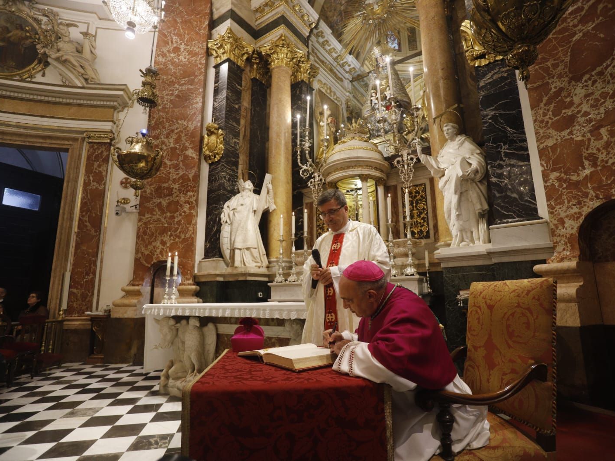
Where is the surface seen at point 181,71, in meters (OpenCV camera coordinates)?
(-2.84, -3.62, 7.71)

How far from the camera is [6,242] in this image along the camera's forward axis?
33.8 feet

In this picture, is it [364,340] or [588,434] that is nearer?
[364,340]

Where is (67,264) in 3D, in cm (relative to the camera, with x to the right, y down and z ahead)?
(-549, 77, 790)

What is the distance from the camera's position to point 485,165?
395cm

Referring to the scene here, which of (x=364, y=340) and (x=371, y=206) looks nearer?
(x=364, y=340)

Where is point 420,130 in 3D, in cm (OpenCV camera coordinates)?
(227, -200, 655)

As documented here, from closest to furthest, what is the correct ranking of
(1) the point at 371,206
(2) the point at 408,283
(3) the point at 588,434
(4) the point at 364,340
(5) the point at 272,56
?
(4) the point at 364,340 → (3) the point at 588,434 → (2) the point at 408,283 → (1) the point at 371,206 → (5) the point at 272,56

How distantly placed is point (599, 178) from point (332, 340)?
3.02 m

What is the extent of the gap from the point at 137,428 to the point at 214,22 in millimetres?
8206

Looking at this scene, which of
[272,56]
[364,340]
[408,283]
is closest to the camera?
[364,340]

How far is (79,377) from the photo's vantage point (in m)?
5.79

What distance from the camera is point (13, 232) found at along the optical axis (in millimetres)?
10461

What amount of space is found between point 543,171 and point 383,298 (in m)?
2.83

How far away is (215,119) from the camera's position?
726cm

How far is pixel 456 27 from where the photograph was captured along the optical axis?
5.30 m

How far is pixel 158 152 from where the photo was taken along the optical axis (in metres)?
6.08

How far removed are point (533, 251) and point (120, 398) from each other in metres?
5.23

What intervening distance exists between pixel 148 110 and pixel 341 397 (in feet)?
28.9

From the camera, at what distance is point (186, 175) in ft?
23.6

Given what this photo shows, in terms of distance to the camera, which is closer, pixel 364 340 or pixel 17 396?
pixel 364 340

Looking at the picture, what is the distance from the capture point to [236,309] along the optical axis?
3.92m

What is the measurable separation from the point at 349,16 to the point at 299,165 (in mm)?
5818
